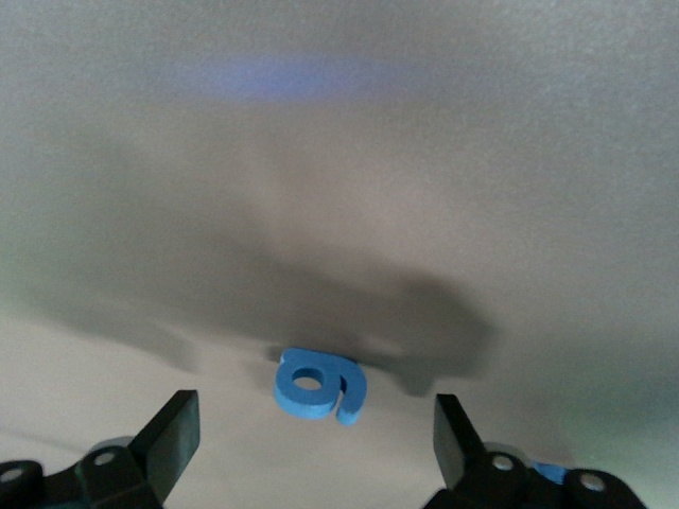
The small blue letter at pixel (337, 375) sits 0.028 m from the gripper's fingertips.
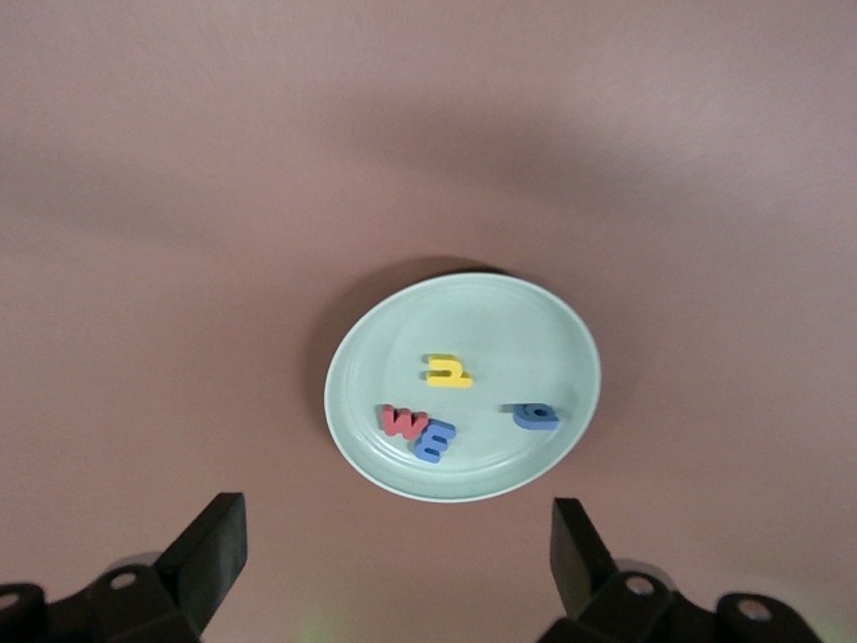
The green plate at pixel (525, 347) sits 0.241 m from the gripper's fingertips.
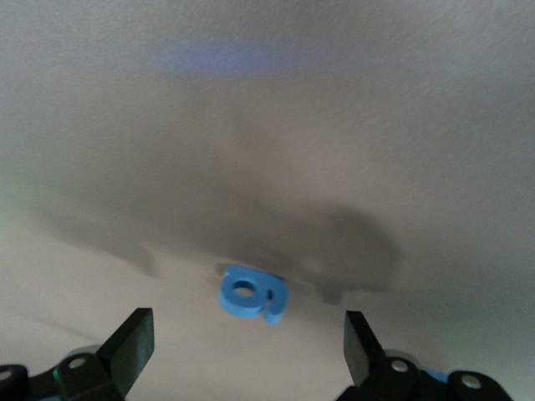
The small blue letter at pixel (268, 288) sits 0.024 m from the gripper's fingertips.
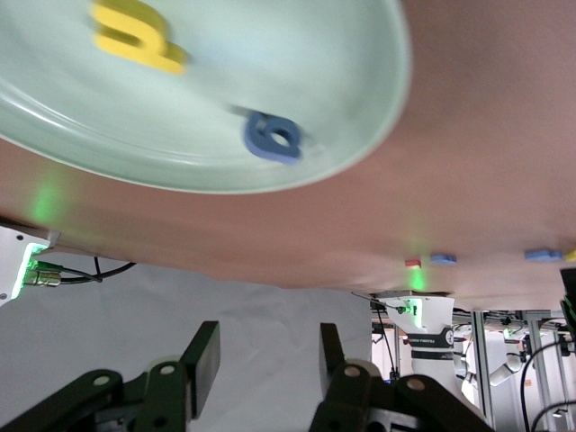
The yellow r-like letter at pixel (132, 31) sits 0.146 m from the gripper's fingertips.
